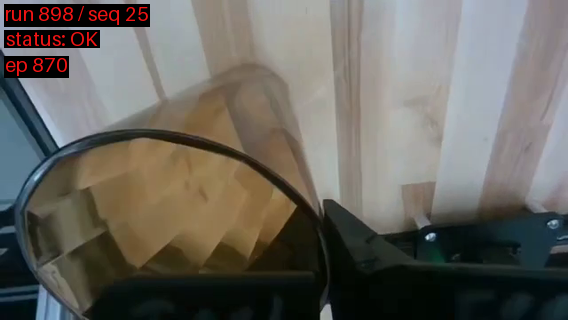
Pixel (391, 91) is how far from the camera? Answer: About 217 millimeters from the camera.
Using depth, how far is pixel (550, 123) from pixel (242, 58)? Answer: 251 millimeters or so.
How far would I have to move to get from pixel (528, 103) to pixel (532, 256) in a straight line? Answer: roughly 150 millimeters
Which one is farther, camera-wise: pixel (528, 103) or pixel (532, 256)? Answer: Pixel (532, 256) is further away.
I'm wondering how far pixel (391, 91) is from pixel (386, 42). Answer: It comes to 36 millimeters.
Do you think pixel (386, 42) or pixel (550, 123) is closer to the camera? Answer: Pixel (386, 42) is nearer the lens.
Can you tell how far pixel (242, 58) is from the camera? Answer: Somewhere near 205 millimeters.
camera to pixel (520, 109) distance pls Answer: Maybe 225 millimeters.
